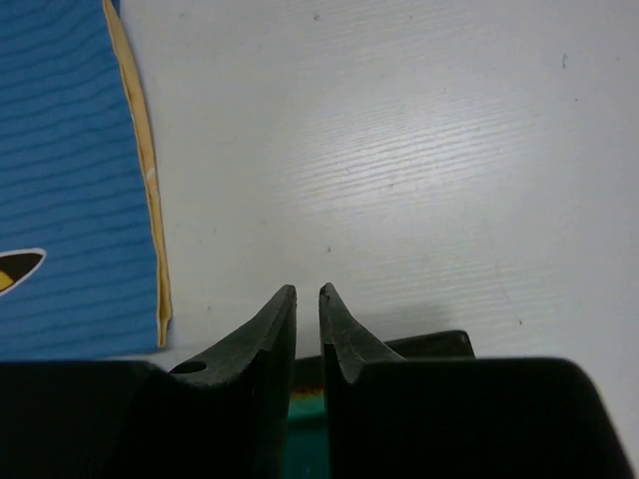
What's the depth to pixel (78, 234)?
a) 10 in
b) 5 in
a
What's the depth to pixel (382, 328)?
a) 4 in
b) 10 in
b
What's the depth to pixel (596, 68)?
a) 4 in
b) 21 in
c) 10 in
c
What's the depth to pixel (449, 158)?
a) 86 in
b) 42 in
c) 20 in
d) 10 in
d
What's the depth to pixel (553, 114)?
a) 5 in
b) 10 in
b
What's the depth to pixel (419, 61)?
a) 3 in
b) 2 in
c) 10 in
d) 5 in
c
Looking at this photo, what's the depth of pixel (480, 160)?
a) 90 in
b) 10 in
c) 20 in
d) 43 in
b
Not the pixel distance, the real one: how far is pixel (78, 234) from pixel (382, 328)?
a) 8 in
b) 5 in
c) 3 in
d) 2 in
a
